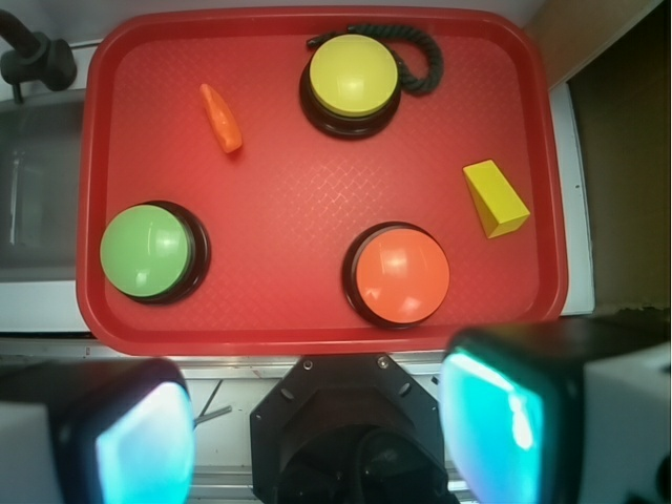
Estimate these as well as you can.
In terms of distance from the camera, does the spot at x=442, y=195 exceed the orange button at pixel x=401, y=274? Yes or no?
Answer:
yes
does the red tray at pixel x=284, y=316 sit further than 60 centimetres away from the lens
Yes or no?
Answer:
no
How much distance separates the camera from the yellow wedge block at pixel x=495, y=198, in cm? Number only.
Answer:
29.7
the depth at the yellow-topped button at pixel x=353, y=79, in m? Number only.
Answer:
0.287
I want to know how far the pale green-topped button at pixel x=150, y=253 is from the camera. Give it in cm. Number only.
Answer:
26.1
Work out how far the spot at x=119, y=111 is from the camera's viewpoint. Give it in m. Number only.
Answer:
0.314
